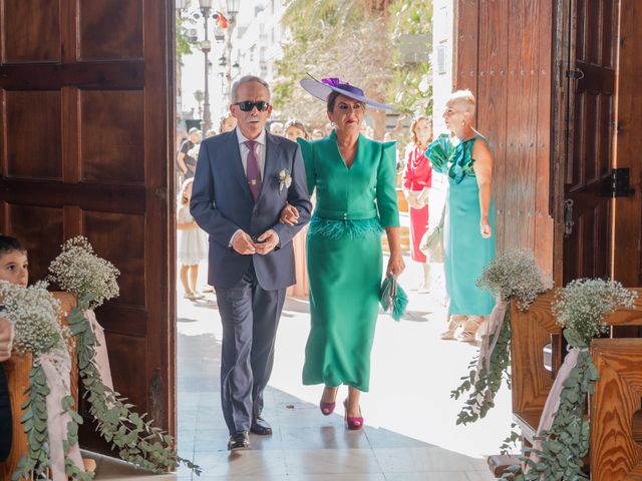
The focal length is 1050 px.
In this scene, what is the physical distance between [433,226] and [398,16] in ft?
62.1

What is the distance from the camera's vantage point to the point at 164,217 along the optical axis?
209 inches

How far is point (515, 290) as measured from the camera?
4.64 m

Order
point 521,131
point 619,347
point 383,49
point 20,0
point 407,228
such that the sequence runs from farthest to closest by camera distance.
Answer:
point 383,49
point 407,228
point 521,131
point 20,0
point 619,347

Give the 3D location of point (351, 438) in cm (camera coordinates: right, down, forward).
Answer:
(18, 117, 620)

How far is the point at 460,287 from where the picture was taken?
9.03 m

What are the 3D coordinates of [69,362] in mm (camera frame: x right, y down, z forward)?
(-914, 443, 3822)

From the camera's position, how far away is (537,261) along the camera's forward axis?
8.24 meters

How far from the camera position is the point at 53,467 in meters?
3.68

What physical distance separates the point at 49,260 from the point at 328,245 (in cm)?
165

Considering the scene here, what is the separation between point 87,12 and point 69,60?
10.6 inches

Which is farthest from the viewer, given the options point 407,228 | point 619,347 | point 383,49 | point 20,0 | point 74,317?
point 383,49

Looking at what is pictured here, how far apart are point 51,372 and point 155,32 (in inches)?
87.1

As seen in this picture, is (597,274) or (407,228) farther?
(407,228)

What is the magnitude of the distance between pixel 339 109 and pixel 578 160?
1.56m

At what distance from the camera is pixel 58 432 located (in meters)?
3.65

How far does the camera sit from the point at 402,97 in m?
29.0

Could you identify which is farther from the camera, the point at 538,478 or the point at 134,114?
the point at 134,114

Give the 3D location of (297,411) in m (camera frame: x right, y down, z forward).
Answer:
(-0.15, 1.12, 6.90)

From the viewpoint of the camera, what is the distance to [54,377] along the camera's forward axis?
11.9 ft

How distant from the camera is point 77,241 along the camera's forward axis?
5.31 metres

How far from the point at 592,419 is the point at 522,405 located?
38.6 inches
